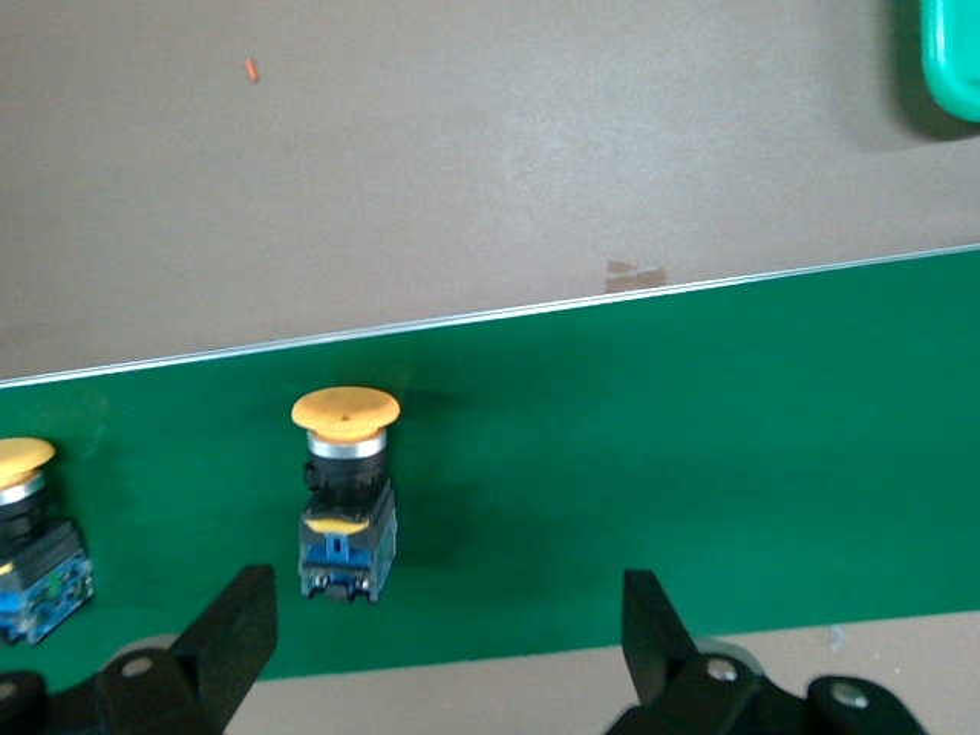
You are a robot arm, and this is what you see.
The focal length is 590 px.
side offset from the jaws to the yellow-capped button at x=348, y=414 (inches; use signs: + is left) = 1.7
TCP advance needed to reach the yellow-capped button at x=348, y=414 (inches) = 2.3
